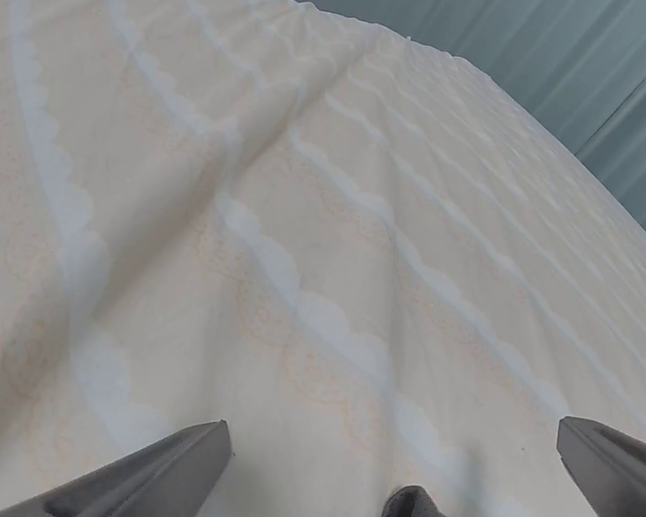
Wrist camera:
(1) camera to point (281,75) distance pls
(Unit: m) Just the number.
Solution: 0.255
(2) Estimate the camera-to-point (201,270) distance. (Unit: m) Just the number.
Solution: 0.127
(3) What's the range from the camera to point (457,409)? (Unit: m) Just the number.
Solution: 0.133
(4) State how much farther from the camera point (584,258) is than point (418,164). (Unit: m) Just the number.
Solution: 0.048
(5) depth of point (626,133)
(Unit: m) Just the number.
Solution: 0.869
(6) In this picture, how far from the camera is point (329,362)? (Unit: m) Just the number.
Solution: 0.126
